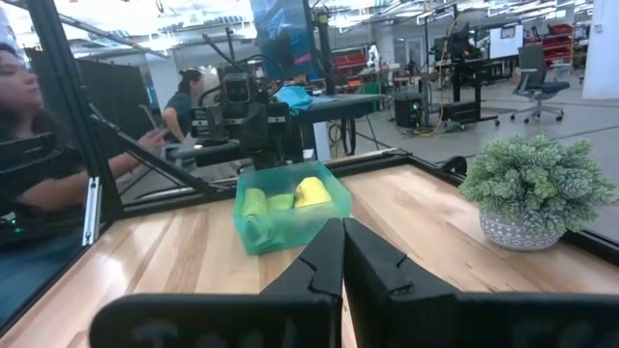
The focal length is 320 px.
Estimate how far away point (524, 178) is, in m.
0.36
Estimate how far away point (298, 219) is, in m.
0.47
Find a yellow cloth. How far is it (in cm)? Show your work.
Pixel: (312, 194)
Edge pixels: (296, 193), (325, 188)
Size in pixels = sqrt((325 - 296)**2 + (193 - 188)**2) = 29 px
Actual size ~ 5.5 cm
Distance = focal length * actual size / size in pixels = 320 * 5.5 / 29 = 60.7 cm
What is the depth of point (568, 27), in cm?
473.3
